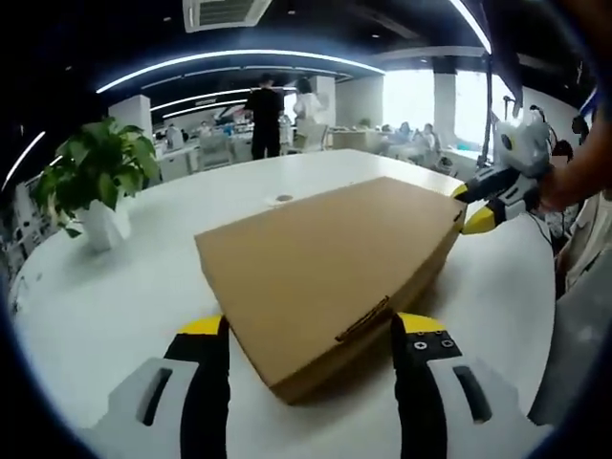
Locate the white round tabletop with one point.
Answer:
(123, 287)

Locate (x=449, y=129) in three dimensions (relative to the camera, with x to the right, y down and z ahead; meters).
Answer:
(3.077, -2.211, 3.385)

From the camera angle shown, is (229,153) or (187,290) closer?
(187,290)

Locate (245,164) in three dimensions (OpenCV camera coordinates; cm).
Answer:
(-32.8, -30.1, 89.9)

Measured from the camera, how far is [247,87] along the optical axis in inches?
187.68

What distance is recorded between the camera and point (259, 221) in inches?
7.29

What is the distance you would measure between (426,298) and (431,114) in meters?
5.125

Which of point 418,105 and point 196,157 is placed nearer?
point 196,157

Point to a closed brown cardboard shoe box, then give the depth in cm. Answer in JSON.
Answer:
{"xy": [330, 262], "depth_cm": 13.5}

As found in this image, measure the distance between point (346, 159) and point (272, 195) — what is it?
54.0 cm

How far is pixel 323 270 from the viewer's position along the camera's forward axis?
129 mm

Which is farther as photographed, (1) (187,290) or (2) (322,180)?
(2) (322,180)

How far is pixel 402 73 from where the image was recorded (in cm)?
374.6

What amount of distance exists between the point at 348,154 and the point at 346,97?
19.069ft

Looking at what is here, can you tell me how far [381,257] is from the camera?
13.9 centimetres

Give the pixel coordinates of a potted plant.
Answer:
(96, 182)

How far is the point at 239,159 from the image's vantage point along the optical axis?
9.131 ft

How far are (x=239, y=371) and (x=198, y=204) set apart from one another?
46.9cm

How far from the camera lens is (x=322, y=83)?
16.684ft

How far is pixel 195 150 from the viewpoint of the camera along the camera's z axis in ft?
8.138
